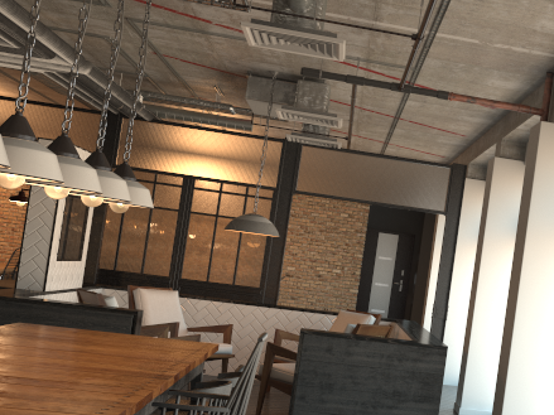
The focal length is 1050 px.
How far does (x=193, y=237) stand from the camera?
13884 mm

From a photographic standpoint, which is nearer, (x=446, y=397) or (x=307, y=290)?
(x=446, y=397)

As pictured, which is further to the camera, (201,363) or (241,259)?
(241,259)

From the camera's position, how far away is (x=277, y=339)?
11066mm

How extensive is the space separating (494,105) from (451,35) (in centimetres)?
80

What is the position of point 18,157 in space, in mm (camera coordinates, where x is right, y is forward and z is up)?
(-868, 4177, 172)

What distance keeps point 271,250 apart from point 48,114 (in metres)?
2.82

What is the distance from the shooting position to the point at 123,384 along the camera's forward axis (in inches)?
182

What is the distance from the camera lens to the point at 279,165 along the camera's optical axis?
12.8 m

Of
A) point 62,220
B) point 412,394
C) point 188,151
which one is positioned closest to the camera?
point 412,394

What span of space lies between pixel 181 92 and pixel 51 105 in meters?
1.36

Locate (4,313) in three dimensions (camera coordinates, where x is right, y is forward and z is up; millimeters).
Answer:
(-1903, 8648, -797)

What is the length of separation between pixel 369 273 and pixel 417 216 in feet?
4.57

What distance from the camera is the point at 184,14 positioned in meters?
8.57

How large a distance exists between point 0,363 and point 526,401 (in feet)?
13.8

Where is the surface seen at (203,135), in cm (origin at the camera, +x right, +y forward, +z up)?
(-77, 1288, 82)

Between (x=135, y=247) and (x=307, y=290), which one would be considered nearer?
(x=135, y=247)

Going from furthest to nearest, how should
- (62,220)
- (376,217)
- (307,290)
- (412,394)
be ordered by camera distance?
(376,217), (307,290), (62,220), (412,394)

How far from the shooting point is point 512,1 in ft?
20.7

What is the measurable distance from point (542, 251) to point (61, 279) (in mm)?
4537

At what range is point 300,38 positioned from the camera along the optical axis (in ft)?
22.1

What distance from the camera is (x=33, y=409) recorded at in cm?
379

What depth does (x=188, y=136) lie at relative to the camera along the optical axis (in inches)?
507
